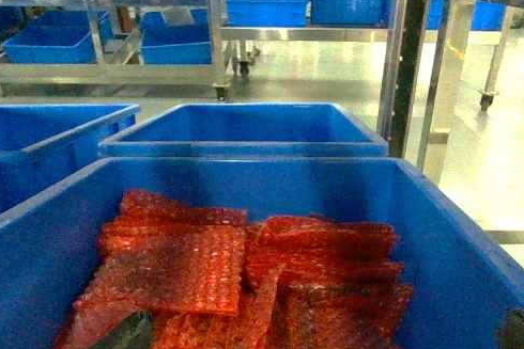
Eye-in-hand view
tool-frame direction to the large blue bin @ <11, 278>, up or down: down
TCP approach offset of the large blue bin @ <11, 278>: 166 mm
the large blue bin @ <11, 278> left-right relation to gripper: left
